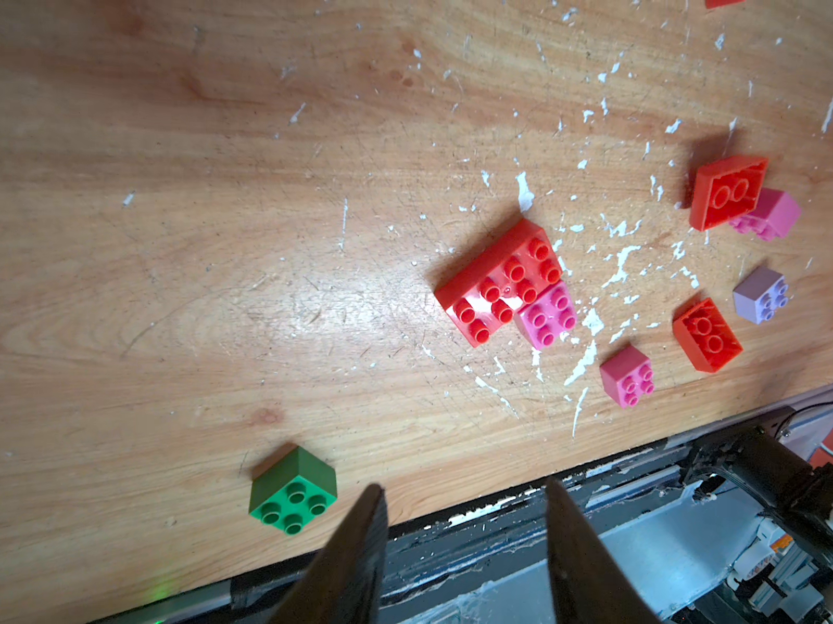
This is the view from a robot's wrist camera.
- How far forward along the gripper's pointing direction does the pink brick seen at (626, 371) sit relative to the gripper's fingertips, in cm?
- 14.8 cm
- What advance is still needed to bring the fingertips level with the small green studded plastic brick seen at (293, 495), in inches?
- 2.2 in
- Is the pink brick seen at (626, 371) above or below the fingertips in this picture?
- above
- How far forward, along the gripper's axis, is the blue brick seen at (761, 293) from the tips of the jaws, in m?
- 0.197 m
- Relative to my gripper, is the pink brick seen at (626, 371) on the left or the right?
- right
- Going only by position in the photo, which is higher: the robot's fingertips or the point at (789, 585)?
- the robot's fingertips
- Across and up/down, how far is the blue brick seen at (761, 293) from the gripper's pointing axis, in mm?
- right: 247 mm and down: 36 mm
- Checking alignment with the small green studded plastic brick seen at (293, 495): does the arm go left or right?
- left
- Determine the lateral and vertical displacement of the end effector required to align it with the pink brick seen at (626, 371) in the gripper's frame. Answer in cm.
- right: 12.4 cm and down: 7.3 cm
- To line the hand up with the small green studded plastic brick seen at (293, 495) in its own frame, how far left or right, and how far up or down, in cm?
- left: 8.6 cm and down: 7.7 cm
